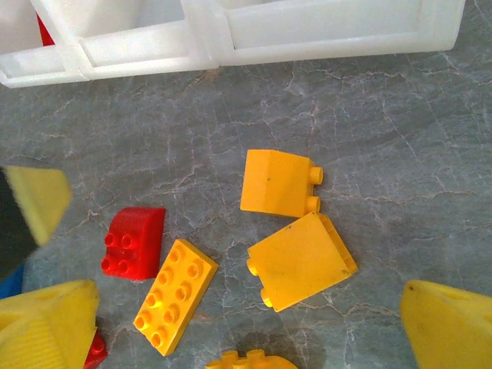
**Question:** If I drag the yellow brick at (304,257) straight away from the yellow lego at (180,286), which way does it move in the image, right or left?
**Answer:** right

**Question:** After rotating the image 180 degrees, is the yellow brick at (304,257) on the right or left of the yellow lego at (180,286)?
**Answer:** left

